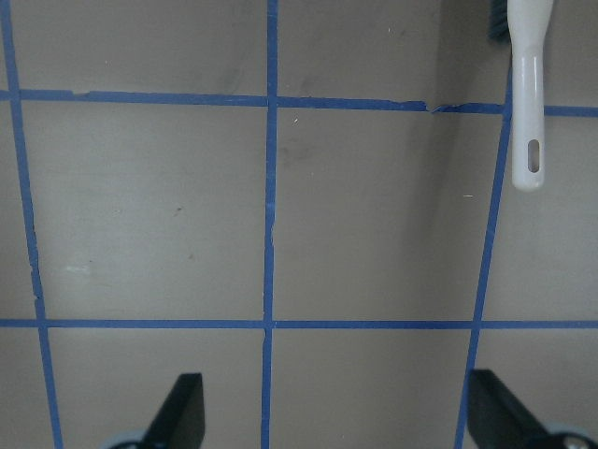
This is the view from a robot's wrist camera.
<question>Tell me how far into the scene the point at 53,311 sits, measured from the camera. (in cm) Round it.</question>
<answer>Approximately 47 cm.</answer>
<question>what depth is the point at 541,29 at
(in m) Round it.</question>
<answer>Approximately 0.36 m.</answer>
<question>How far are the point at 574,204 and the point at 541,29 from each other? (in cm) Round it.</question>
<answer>Approximately 20 cm.</answer>
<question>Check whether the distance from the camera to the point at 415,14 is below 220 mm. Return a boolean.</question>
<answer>False</answer>
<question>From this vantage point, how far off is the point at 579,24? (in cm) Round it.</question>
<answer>Approximately 42 cm.</answer>
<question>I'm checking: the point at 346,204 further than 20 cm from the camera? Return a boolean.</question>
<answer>True</answer>
